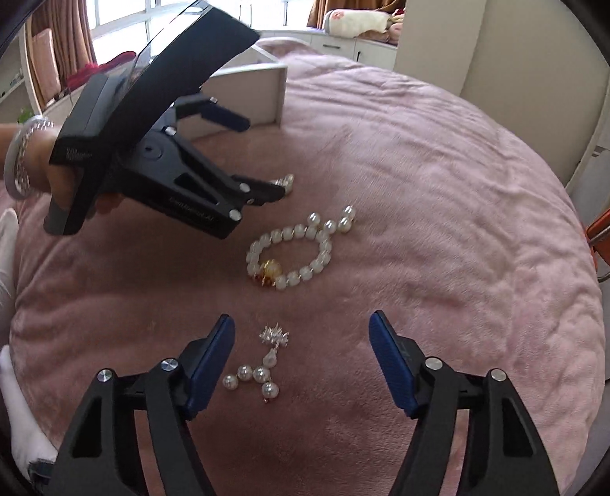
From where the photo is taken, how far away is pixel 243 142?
0.286 m

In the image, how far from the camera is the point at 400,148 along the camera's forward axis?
0.952ft

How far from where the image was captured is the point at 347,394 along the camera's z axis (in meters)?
0.134

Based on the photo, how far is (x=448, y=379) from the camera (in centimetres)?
6.2

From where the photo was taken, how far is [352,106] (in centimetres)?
37.0

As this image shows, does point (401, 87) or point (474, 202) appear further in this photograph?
point (401, 87)

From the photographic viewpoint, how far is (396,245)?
0.656ft

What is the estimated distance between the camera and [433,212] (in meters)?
0.222

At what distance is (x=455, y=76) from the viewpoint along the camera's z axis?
30.89 inches

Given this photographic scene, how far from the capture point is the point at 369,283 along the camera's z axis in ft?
0.595

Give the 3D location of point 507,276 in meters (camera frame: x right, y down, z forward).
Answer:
(0.212, 0.029, 0.184)

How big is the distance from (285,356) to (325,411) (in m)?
0.047

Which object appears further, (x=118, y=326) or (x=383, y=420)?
(x=118, y=326)

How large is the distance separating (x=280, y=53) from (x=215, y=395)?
840 millimetres

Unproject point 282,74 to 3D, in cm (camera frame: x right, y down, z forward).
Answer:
(-2.9, -22.6, 25.4)

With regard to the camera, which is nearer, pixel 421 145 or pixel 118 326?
pixel 118 326

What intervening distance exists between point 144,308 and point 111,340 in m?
0.049

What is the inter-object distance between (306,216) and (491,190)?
0.269 m

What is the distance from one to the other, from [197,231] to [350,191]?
155mm

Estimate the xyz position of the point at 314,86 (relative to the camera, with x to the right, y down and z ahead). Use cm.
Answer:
(2.1, -33.8, 42.1)

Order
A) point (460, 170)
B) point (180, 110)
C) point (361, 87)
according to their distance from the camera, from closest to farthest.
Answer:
1. point (180, 110)
2. point (460, 170)
3. point (361, 87)

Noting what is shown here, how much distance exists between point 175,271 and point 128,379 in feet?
0.452

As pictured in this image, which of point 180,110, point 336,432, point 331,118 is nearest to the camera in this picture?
point 336,432
